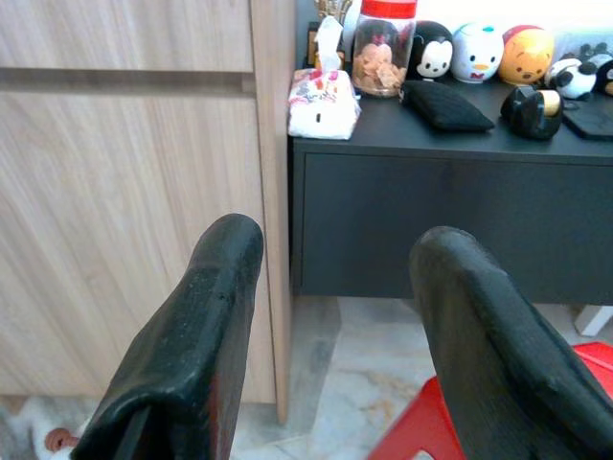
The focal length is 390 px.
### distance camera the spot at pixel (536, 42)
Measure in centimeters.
Its depth is about 82.0cm.

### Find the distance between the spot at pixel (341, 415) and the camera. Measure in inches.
It's about 33.4in away.

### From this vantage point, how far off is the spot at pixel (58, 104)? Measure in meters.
I'd estimate 0.388m.

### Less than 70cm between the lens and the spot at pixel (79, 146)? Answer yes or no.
Yes

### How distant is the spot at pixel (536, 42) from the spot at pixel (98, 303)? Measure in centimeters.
approx 96.9cm

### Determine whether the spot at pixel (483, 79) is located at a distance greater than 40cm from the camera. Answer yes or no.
Yes

